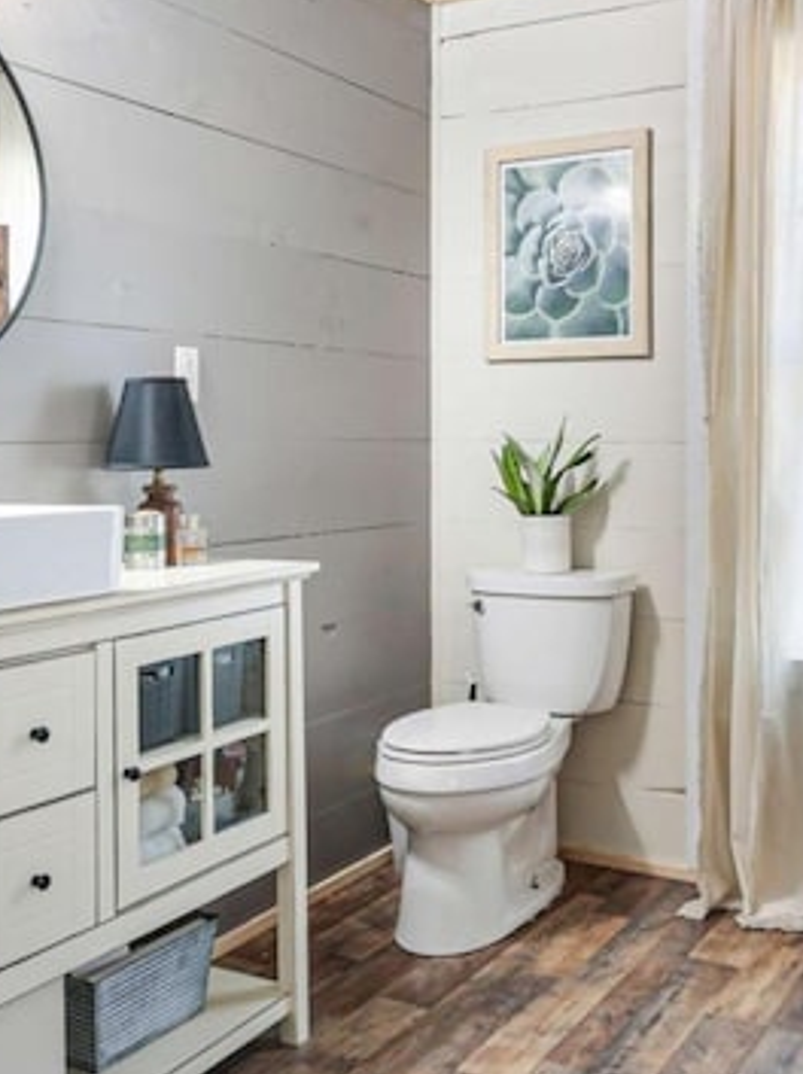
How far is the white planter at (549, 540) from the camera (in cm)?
311.9
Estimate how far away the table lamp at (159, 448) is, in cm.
229.1
